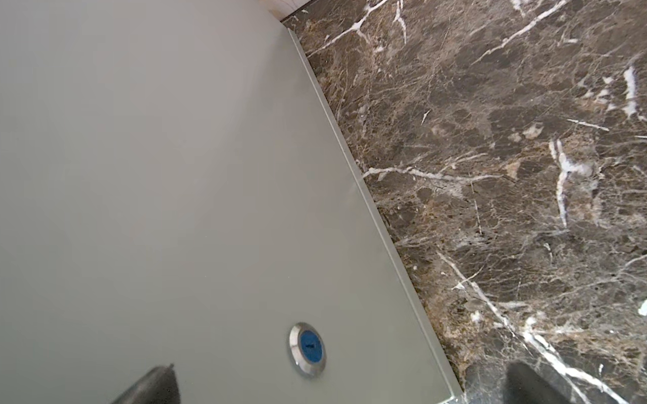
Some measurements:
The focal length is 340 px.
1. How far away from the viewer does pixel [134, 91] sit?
Roughly 0.192 m
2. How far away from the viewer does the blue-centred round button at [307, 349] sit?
Roughly 0.178 m
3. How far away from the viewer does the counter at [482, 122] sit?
Roughly 0.325 m
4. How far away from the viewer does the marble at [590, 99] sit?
Roughly 0.268 m
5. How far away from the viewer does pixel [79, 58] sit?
Roughly 0.175 m
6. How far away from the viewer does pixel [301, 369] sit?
Roughly 0.171 m
